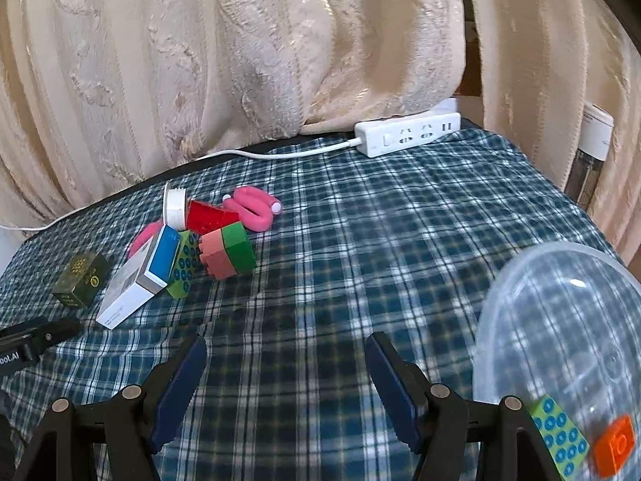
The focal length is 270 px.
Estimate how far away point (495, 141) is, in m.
0.305
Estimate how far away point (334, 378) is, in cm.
15.7
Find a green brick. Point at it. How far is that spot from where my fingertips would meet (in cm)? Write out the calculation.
Where the fingertips would meet: pixel (289, 339), depth ≈ 12.9 cm
Green brick: pixel (237, 246), depth ≈ 22.2 cm
Forward = object depth - fingertip depth = 22.2 - 12.9 = 9.3 cm
Right of the fingertips ≈ -4.2 cm
Down from the fingertips ≈ -5.1 cm
Straight-line distance = sqrt(forward^2 + right^2 + down^2) = sqrt(9.3^2 + (-4.2)^2 + (-5.1)^2) = 11.4 cm
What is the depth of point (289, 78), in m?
0.307
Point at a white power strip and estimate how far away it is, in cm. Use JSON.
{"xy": [380, 136], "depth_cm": 32.0}
